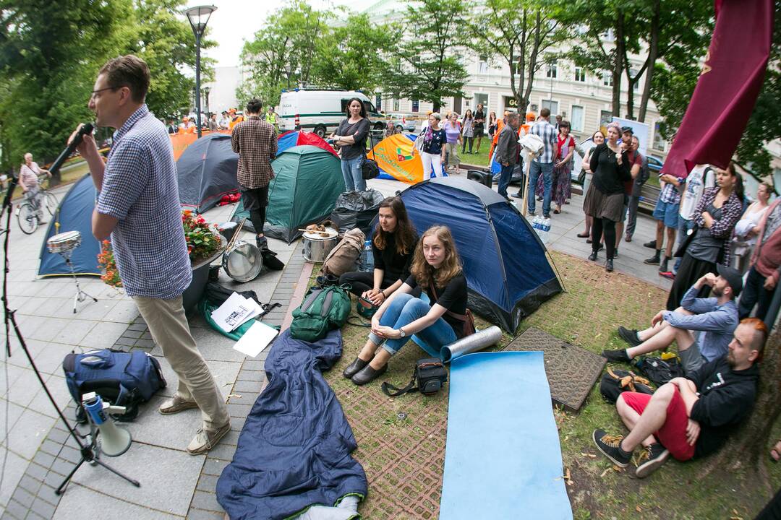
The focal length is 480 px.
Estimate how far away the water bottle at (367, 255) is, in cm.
554.3
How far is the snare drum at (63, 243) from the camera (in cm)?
495.3
